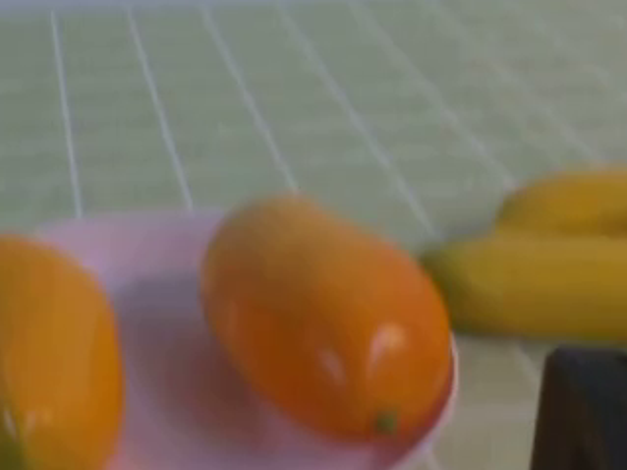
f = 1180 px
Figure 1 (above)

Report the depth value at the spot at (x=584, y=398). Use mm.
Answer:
about 103 millimeters
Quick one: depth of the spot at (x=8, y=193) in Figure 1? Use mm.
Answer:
about 548 millimeters
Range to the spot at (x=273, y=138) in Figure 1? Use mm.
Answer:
about 608 millimeters
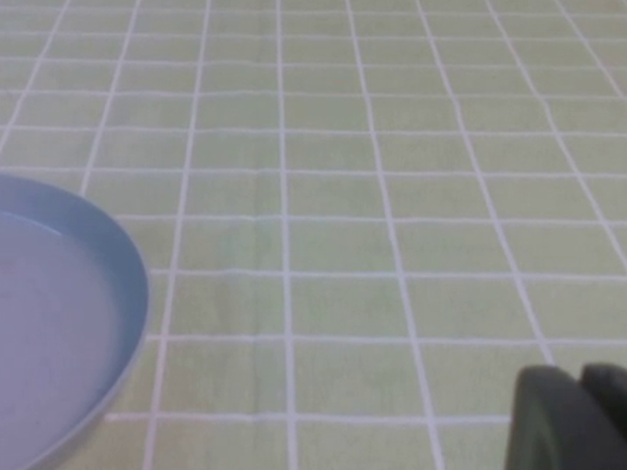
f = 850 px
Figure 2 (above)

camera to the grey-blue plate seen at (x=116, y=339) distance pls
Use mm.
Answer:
about 329 millimeters
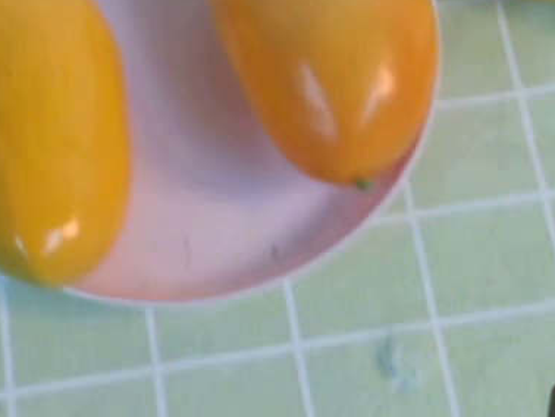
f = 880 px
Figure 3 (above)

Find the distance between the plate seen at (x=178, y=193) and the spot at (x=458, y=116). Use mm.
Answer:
about 112 millimeters
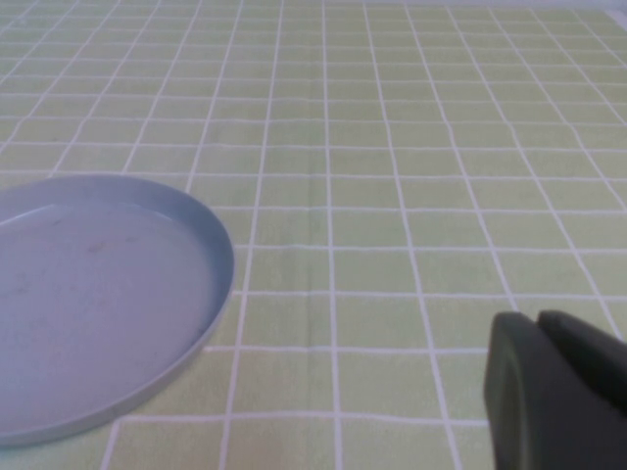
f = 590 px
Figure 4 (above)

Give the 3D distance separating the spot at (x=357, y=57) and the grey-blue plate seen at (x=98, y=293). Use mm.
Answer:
about 391 millimeters
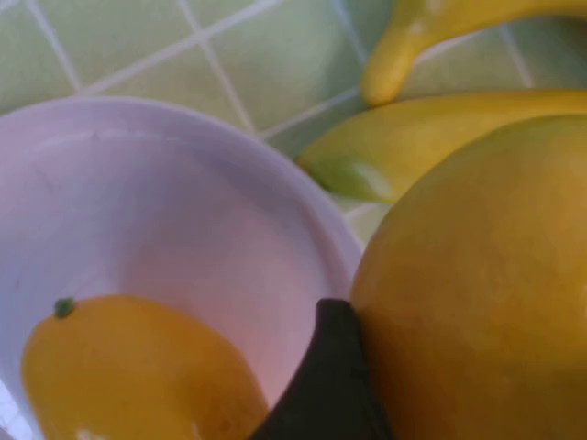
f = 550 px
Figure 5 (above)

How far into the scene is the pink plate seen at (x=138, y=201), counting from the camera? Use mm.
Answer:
about 229 millimeters
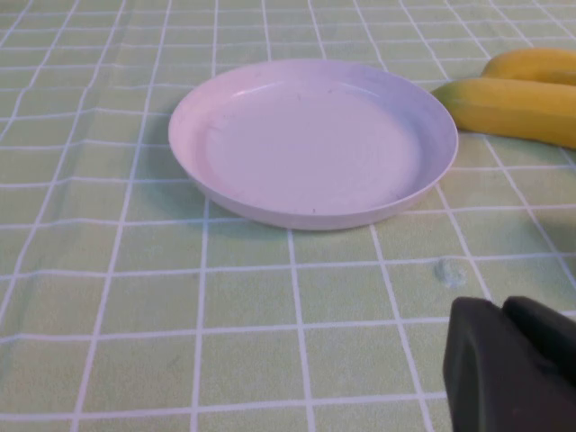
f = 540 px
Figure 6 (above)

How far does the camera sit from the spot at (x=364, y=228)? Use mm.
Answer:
about 329 millimeters
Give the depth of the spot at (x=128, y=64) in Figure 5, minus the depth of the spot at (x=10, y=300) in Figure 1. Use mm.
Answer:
-118 millimeters
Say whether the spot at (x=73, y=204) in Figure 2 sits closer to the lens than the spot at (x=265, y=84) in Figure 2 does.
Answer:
yes
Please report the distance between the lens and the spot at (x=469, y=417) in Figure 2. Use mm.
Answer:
about 310 millimeters
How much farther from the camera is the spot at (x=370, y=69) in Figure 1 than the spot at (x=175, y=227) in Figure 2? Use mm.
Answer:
301 millimeters
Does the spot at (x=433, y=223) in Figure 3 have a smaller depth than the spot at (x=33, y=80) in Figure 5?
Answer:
no
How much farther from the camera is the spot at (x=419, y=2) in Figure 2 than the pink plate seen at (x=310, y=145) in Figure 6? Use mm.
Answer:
241 millimeters
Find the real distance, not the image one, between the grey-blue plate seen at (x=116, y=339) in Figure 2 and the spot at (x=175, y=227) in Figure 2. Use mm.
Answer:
about 81 millimeters
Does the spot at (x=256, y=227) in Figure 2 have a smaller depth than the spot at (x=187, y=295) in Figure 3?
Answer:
no
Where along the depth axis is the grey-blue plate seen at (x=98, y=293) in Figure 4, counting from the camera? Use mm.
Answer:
about 336 millimeters
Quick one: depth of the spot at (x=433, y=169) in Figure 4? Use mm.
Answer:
about 444 millimeters
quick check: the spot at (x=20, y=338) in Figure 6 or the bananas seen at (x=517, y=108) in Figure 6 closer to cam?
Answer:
the spot at (x=20, y=338) in Figure 6
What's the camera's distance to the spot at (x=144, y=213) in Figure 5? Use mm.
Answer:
about 230 millimeters
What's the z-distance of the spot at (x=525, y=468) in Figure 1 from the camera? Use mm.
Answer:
about 389 millimeters
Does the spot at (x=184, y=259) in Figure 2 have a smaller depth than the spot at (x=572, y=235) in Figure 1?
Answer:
yes
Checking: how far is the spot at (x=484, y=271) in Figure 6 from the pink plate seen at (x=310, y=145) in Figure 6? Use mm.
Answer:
about 152 millimeters
